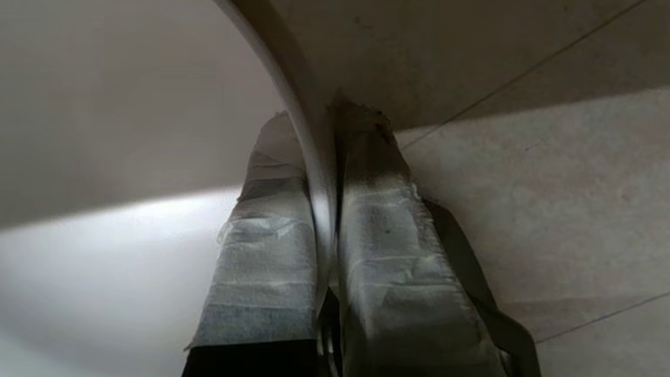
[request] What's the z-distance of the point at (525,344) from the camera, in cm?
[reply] 56.5
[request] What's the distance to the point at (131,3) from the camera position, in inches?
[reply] 4.9
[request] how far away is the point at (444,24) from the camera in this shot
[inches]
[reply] 25.6
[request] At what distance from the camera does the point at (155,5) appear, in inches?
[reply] 4.9
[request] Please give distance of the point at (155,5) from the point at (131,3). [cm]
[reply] 0.6
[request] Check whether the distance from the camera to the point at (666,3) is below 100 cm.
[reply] yes
